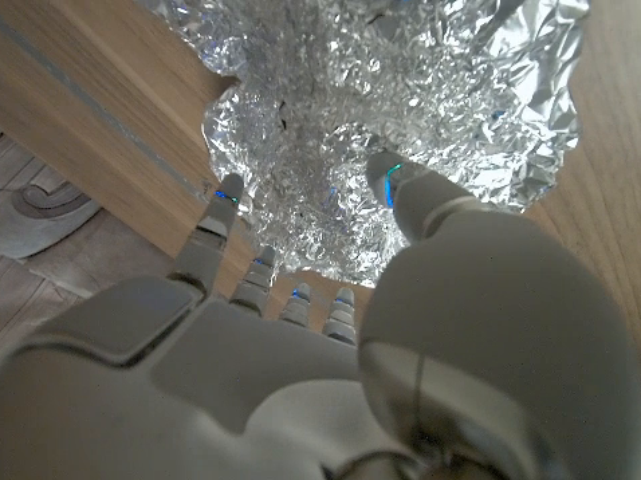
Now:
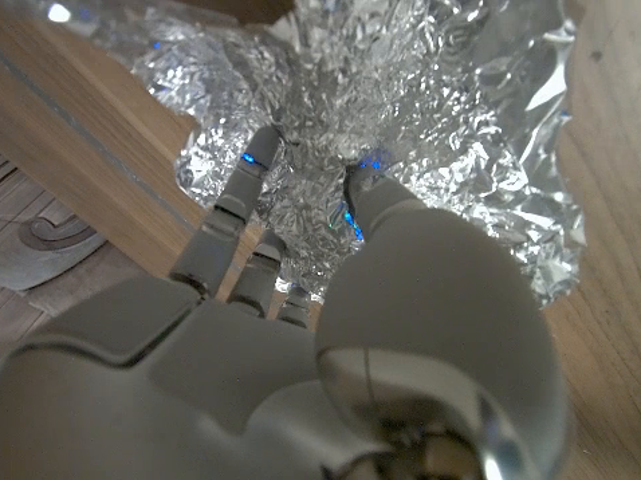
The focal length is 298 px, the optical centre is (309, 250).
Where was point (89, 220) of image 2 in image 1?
[83, 187]
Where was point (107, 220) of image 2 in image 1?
[103, 186]
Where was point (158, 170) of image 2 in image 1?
[158, 129]
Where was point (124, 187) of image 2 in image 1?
[121, 149]
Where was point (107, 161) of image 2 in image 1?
[104, 122]
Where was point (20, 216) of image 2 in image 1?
[12, 184]
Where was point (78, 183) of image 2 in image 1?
[71, 147]
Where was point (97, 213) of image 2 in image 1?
[92, 179]
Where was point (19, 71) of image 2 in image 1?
[7, 25]
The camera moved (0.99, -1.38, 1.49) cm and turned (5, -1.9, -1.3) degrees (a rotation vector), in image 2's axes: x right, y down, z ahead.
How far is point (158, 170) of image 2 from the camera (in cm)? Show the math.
In image 1: (158, 129)
Lens distortion: small, but non-square pixels can throw off triangulation
Depth by eye ≈ 26.9 cm
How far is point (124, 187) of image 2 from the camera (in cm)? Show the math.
In image 1: (121, 149)
Lens distortion: small, but non-square pixels can throw off triangulation
Depth by eye ≈ 32.4 cm
